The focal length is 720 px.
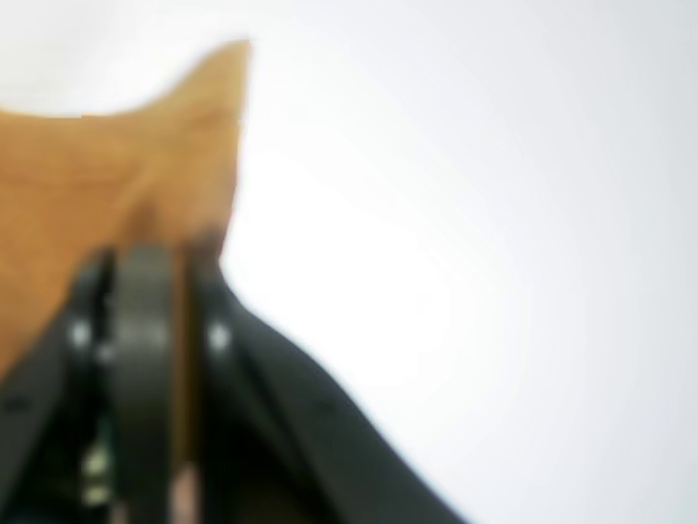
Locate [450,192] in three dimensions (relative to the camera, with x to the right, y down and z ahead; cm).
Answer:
(3.5, -2.5, 29.1)

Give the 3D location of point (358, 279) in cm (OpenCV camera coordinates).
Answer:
(0.2, 0.6, 25.8)

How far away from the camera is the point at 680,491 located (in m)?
0.41

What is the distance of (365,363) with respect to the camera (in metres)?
0.26

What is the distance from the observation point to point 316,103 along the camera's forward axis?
0.25 m

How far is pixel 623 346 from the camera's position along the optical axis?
372mm

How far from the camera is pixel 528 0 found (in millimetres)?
321

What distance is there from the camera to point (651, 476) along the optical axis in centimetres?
39.2

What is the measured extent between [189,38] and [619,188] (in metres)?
0.23

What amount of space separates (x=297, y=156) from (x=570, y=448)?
19.1 cm

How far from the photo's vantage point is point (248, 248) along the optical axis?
0.733 ft

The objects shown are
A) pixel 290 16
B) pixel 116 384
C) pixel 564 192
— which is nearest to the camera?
pixel 116 384

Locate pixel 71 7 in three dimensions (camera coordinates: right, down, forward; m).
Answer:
(-0.072, -0.066, 0.183)

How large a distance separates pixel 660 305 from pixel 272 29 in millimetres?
253

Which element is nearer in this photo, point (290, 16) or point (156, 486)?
point (156, 486)

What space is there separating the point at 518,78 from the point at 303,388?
0.844ft

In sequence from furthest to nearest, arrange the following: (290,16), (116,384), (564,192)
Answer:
1. (564,192)
2. (290,16)
3. (116,384)

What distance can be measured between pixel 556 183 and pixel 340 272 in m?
0.12

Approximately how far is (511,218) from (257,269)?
127 mm

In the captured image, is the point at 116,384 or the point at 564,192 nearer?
the point at 116,384

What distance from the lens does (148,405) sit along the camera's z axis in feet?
0.29

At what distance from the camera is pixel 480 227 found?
0.991 feet
